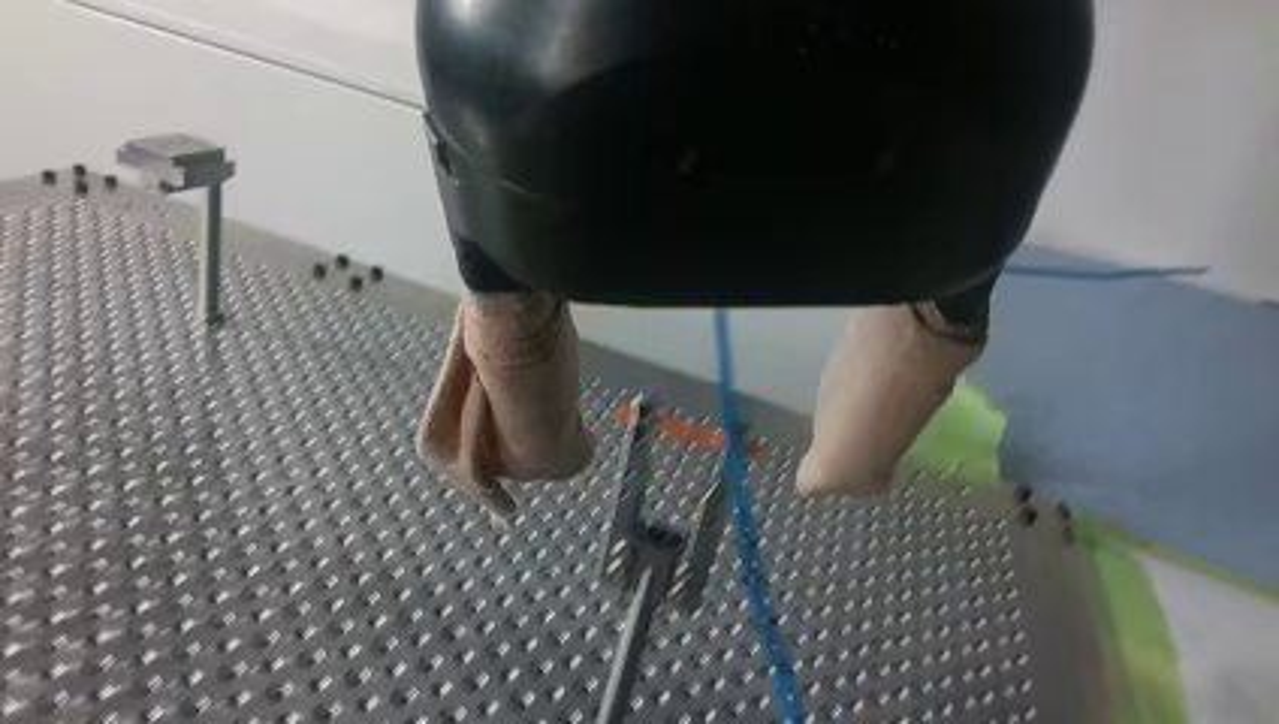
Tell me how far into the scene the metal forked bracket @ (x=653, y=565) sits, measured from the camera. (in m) 0.264
